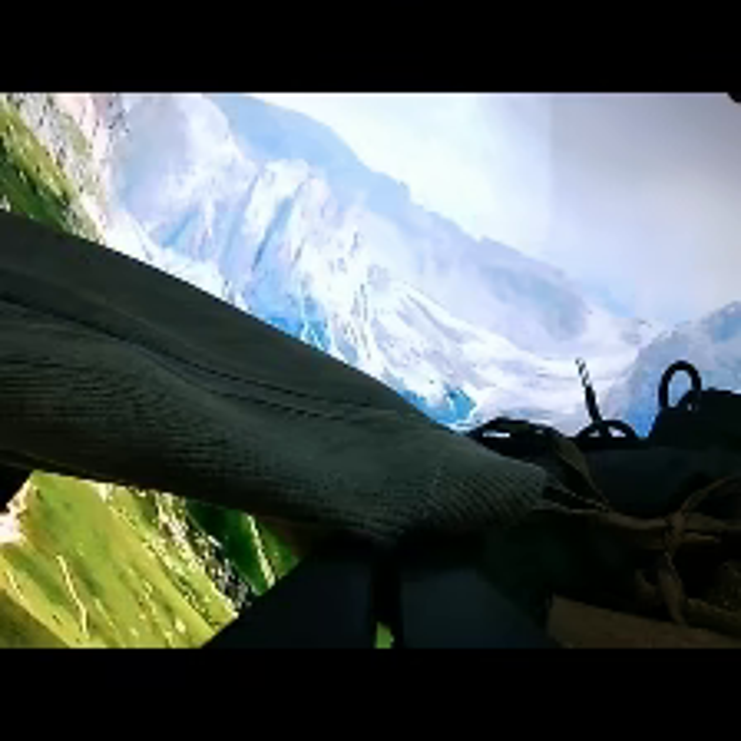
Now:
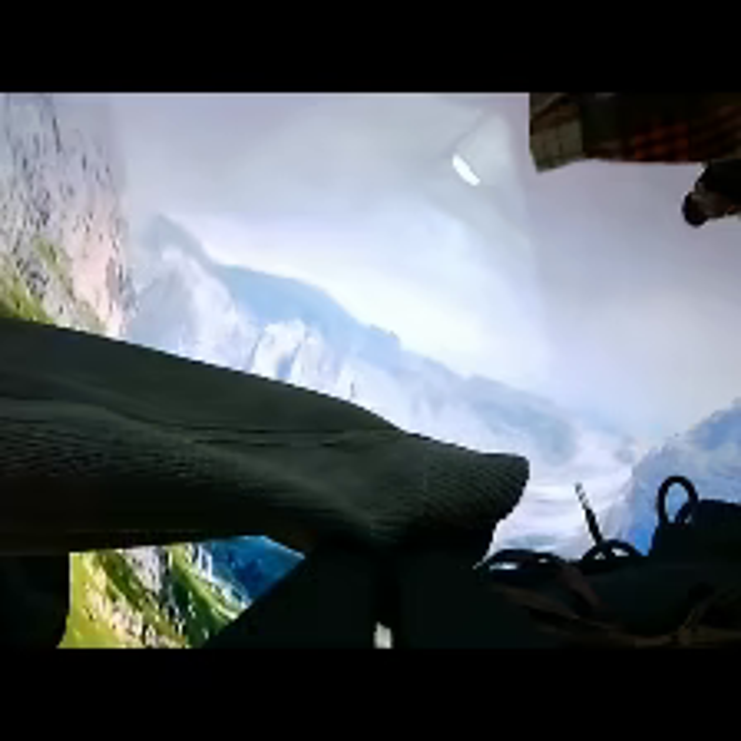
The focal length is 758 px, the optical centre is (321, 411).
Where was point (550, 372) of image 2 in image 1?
[568, 240]
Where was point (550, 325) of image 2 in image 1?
[575, 189]
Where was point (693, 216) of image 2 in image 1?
out of view
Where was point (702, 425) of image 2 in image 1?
[716, 314]
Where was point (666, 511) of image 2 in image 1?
[669, 397]
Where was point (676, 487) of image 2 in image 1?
[681, 375]
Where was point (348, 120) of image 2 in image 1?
out of view
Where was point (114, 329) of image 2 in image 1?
[100, 149]
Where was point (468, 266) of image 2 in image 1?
[494, 113]
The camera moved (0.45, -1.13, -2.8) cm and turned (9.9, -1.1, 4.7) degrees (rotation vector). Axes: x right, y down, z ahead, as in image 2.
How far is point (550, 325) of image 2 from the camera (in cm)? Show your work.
Same point in image 1: (575, 189)
Lens distortion: small
Without the rotation = (575, 189) rotated by (-9.9, 1.1, -4.7) degrees = (568, 305)
Shift in y = 305 − 325 = -20 px
Pixels from centre = 305 − 411 = -106 px
Depth = (focal length × move down − pixels from centre × move ahead) / shift = (758 × (-1.13) − (-106) × (-2.8)) / (-20) = (-856.54 − 296.8) / (-20) = -1153.34 / (-20) = 57.7 cm
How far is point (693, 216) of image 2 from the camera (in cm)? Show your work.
Same point in image 1: out of view, so can't triangulate
Depth by eye ≈ 58.8 cm
